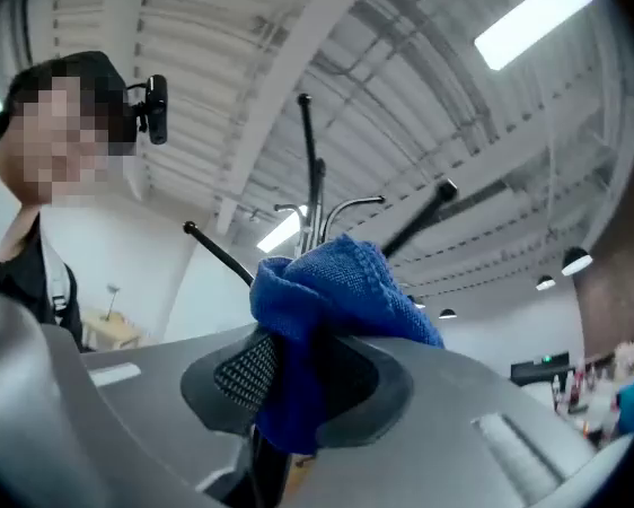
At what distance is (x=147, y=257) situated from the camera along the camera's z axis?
82.39 inches

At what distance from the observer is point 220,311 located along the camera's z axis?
251.5 centimetres

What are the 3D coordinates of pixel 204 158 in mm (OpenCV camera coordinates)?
(-1443, -1219, 1718)

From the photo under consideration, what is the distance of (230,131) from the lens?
55.22 inches

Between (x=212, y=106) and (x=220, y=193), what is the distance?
1.005 m

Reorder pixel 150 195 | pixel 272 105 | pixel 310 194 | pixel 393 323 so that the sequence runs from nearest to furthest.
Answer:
1. pixel 393 323
2. pixel 310 194
3. pixel 272 105
4. pixel 150 195

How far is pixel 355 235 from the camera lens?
107.84 inches

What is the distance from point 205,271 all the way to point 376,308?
3.066 m

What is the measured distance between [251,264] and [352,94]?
3.055m

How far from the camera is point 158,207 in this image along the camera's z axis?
90.58 inches

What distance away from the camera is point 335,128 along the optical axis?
1.353 metres

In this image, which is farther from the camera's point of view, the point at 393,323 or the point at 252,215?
the point at 252,215

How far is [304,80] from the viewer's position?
97.2 centimetres

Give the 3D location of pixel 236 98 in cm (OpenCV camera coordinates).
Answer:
(-72.0, -142.0, 108.6)

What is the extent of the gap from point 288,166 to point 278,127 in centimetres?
49.6

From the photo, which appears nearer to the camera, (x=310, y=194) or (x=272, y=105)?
(x=310, y=194)

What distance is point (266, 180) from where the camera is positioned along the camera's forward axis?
2.032m

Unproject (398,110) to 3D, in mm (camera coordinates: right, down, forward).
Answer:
(744, -1219, 1114)

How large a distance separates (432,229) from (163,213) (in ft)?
14.450

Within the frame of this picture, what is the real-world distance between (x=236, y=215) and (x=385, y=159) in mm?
2546

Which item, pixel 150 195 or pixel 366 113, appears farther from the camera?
pixel 150 195

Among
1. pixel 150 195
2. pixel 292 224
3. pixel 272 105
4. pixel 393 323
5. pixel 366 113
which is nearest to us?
pixel 393 323

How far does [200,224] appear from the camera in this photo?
274.6 cm
